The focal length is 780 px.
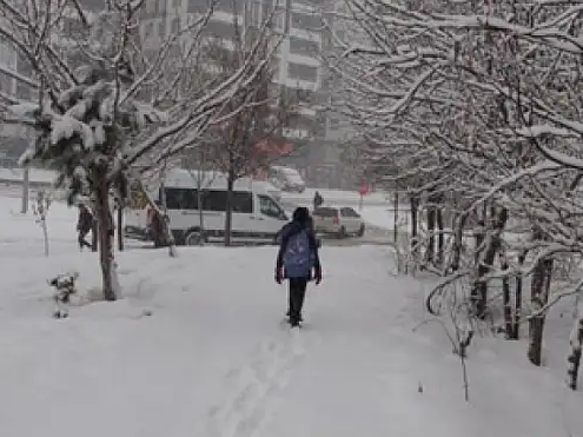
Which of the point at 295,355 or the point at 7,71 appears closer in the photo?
the point at 295,355

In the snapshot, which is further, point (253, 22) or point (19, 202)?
point (19, 202)

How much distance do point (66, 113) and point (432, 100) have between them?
14.9 feet

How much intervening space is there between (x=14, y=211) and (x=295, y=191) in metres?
12.3

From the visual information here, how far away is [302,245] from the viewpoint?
9.27 m

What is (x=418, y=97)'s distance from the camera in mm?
6879

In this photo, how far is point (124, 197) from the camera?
1015 centimetres

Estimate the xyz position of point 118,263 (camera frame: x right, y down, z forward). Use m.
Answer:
(-2.90, 0.76, 13.60)

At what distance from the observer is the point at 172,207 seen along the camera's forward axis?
79.4 ft

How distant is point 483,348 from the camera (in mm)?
8121

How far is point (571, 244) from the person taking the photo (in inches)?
151

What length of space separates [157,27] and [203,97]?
14.9 meters

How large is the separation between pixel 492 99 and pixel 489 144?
35cm

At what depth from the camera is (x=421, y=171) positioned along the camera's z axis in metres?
10.5

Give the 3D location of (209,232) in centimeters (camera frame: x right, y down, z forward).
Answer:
(-253, 45, 2483)

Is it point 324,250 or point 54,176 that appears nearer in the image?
point 54,176

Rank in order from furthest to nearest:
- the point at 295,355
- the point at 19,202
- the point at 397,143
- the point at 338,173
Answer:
the point at 338,173 > the point at 19,202 > the point at 397,143 > the point at 295,355

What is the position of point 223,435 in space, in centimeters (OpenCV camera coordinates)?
(-43, 140, 513)

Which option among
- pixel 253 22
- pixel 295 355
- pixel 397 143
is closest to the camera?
pixel 295 355

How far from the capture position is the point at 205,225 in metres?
24.7

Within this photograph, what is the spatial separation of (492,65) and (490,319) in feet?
14.0

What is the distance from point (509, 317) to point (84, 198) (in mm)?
5406

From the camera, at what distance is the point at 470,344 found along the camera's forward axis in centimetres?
806
